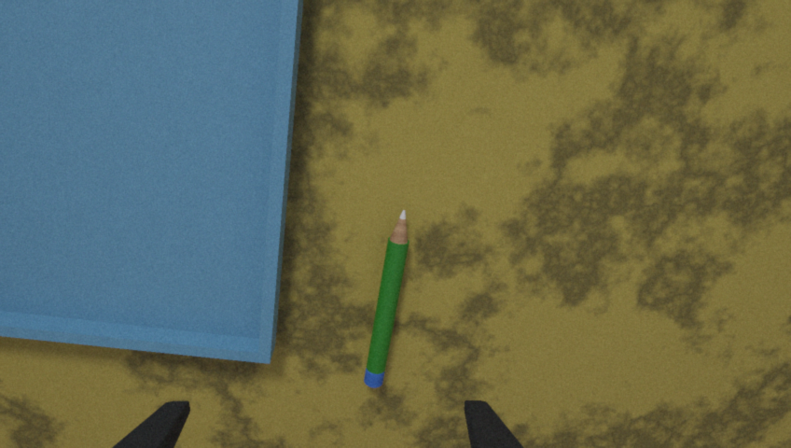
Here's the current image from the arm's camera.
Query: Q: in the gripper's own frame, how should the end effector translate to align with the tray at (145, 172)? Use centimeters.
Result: Left 8.0 cm, up 4.8 cm
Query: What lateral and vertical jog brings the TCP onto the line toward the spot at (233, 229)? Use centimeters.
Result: Left 4.8 cm, up 2.3 cm
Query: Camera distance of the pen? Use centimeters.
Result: ~22.1 cm
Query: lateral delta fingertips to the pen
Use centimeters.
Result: Right 1.7 cm
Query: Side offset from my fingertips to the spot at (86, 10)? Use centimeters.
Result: Left 9.0 cm
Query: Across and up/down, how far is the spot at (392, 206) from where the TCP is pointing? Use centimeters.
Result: Right 2.0 cm, up 3.1 cm
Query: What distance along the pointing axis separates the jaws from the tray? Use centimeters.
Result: ~8.1 cm
